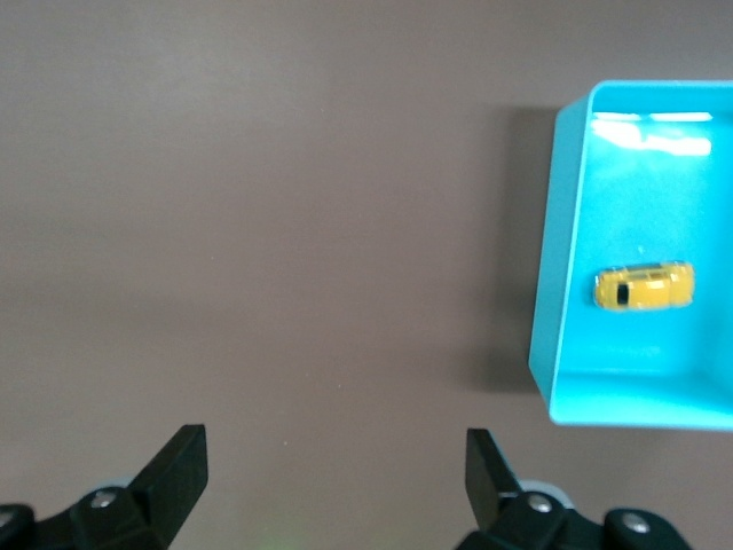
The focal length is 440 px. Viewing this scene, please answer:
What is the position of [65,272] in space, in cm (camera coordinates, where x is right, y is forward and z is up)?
(-36.7, 53.2, 0.6)

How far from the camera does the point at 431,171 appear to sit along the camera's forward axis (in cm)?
48.5

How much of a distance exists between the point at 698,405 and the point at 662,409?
4.5 centimetres

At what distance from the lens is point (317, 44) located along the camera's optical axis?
46.0 cm

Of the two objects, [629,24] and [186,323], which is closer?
[629,24]

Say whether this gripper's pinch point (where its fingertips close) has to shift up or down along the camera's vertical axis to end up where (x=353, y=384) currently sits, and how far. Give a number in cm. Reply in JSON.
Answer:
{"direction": "down", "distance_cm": 7.4}

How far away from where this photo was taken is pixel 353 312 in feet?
1.73

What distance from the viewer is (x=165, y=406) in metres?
0.57

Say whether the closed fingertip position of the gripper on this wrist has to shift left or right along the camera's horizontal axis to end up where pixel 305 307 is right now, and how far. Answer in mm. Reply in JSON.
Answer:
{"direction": "left", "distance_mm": 66}

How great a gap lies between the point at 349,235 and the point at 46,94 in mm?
368

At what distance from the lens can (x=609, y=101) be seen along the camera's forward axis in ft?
1.37

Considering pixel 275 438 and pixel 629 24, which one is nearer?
pixel 629 24

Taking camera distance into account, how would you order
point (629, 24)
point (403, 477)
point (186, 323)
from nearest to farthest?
1. point (629, 24)
2. point (186, 323)
3. point (403, 477)

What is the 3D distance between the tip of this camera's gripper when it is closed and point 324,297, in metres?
0.36

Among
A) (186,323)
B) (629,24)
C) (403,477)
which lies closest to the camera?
(629,24)

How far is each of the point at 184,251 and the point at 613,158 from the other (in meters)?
0.49

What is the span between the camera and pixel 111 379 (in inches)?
22.20

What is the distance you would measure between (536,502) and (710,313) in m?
0.54

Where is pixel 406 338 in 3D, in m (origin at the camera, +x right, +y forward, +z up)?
(0.044, 0.533, -0.074)

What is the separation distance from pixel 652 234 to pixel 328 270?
0.37m

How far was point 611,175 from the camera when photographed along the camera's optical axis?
1.567 ft

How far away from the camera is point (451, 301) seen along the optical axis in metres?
0.52

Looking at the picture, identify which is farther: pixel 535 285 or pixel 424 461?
pixel 424 461

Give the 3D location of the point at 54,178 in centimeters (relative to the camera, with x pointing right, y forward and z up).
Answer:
(-36.2, 50.5, 11.4)

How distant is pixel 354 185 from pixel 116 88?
28.0 centimetres

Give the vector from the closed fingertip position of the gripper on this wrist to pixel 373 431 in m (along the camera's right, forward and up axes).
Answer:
(0.017, 0.401, -0.137)

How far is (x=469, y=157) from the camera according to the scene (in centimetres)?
48.0
